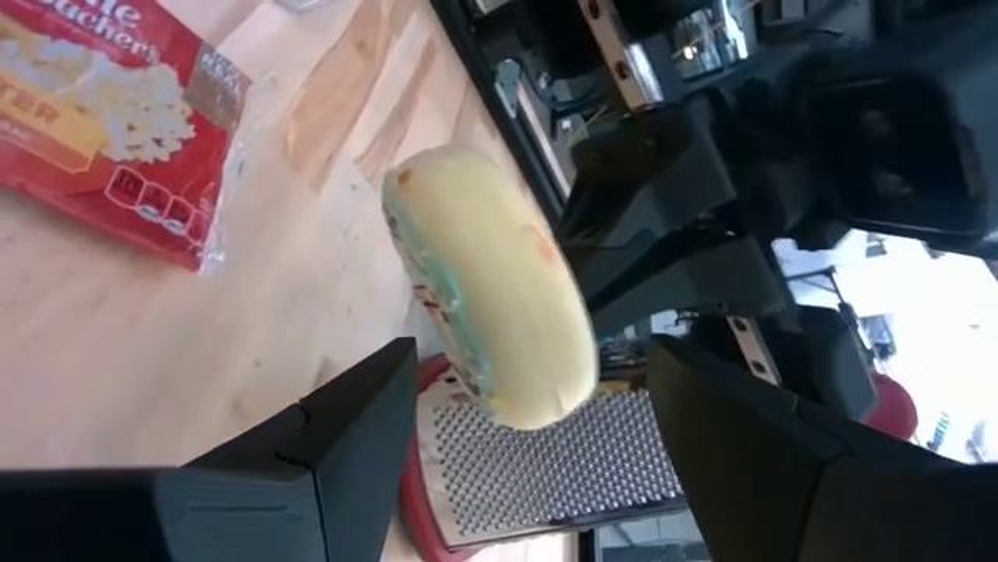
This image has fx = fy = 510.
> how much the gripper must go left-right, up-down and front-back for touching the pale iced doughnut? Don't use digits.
Left: one centimetre / up: two centimetres / forward: zero centimetres.
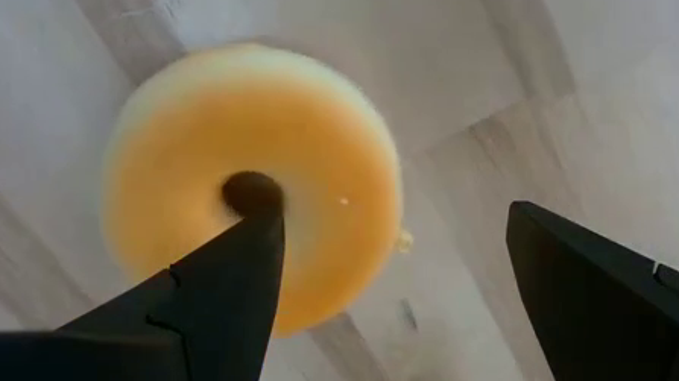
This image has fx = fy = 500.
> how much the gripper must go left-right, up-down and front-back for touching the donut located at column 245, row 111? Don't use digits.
Left: four centimetres / up: two centimetres / forward: three centimetres.
